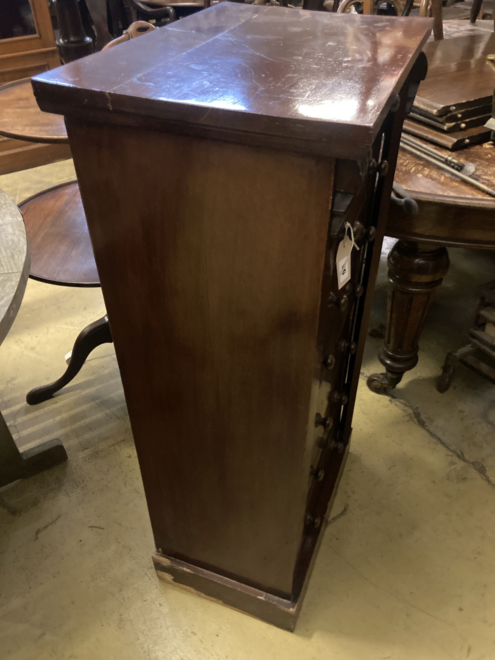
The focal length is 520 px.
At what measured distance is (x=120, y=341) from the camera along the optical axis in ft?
2.82

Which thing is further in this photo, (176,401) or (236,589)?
(236,589)

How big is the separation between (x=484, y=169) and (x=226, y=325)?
30.0 inches

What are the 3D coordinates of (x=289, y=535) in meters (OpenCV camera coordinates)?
(0.08, 0.39, 0.99)

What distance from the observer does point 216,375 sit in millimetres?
820

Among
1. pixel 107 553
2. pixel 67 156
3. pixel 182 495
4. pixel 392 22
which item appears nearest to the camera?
pixel 392 22

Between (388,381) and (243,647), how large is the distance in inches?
35.0

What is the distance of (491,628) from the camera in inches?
45.7

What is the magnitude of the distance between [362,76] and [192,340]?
0.43m

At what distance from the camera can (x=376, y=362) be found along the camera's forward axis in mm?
1862

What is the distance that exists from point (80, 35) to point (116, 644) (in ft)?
5.64

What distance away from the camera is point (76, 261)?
1414 mm

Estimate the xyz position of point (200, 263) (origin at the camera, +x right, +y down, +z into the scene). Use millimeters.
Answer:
(-64, -90, 705)

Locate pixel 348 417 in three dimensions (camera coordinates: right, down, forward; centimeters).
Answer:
(27, 23, 140)

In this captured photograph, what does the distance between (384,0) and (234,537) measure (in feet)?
6.83

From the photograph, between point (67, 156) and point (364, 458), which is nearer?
point (364, 458)

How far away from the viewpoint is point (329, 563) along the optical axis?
129 cm

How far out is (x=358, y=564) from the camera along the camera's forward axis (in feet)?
4.22

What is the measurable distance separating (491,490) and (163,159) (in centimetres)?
130

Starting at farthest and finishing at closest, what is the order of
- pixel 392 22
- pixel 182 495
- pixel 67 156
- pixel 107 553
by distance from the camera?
pixel 67 156 → pixel 107 553 → pixel 182 495 → pixel 392 22

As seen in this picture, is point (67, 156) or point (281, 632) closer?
point (281, 632)

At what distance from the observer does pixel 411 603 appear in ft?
3.97

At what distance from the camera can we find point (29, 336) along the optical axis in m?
1.97
